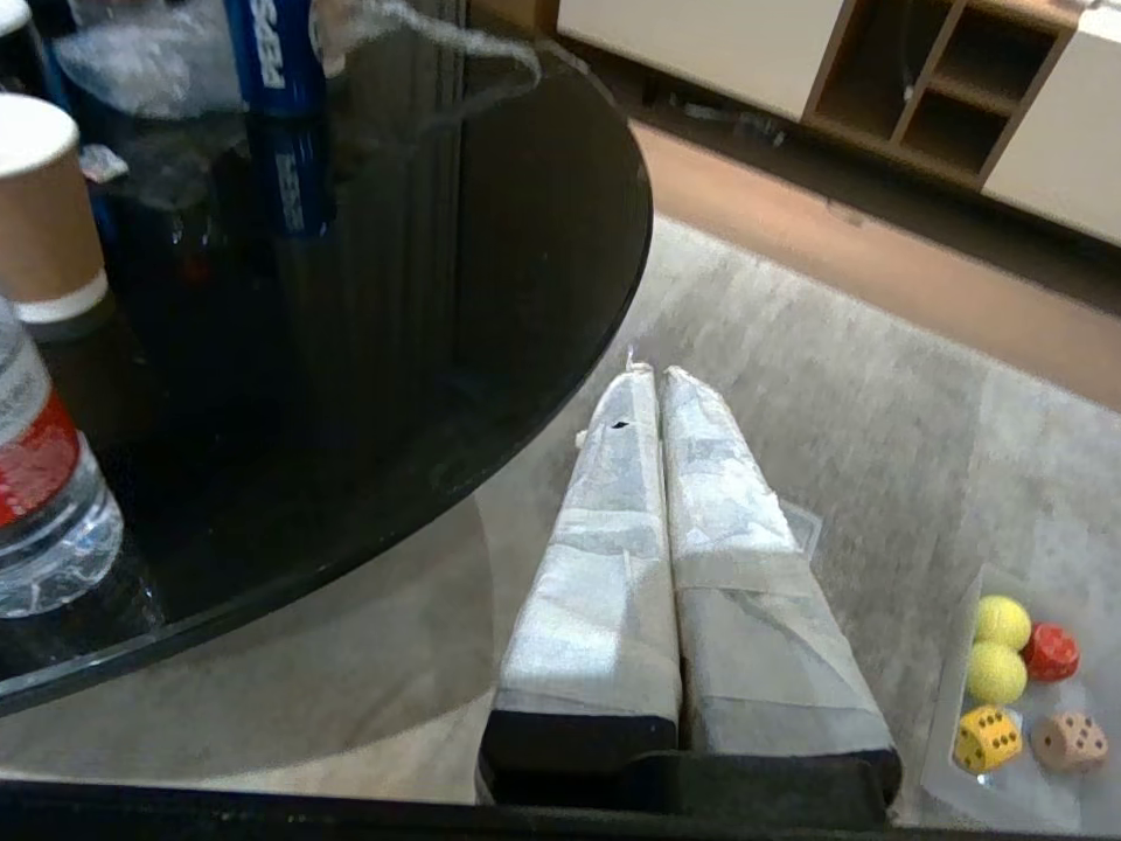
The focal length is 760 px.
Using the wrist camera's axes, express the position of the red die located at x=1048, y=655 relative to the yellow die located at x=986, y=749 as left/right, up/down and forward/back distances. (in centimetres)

right: 11.5, up: 6.7, forward: 8.6

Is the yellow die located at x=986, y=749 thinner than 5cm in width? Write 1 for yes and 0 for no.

0

